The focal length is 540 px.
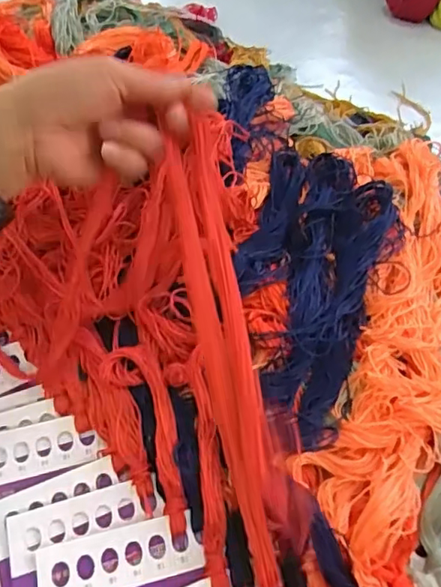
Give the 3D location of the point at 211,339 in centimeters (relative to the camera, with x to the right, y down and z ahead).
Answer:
(-0.6, 2.8, 34.5)

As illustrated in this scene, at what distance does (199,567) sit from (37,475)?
111 millimetres

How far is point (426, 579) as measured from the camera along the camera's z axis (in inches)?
12.83

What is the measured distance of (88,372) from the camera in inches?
13.88

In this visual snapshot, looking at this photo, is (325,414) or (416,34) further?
(416,34)

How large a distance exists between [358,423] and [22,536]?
206mm

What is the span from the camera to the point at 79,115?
285 millimetres

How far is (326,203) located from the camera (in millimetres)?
397

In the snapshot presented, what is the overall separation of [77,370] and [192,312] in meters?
0.09

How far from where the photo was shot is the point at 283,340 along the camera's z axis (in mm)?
353

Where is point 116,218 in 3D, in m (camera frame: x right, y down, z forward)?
(-0.074, -0.054, 0.378)

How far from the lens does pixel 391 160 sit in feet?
1.46

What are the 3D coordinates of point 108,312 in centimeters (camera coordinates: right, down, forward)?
(-7.6, 1.2, 37.0)

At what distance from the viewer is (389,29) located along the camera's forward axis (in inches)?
26.22

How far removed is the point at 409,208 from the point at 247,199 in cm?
13.4

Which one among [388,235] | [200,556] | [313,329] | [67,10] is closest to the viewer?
[200,556]

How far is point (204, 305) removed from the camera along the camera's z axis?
1.152ft

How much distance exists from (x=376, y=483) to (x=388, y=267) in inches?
5.84

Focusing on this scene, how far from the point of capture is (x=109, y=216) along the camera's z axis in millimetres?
378

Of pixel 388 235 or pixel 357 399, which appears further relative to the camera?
pixel 388 235

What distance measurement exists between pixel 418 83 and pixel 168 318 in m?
0.44

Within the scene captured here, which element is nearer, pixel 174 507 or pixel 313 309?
pixel 174 507

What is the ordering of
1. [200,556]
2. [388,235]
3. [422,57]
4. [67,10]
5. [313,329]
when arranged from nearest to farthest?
[200,556]
[313,329]
[388,235]
[67,10]
[422,57]
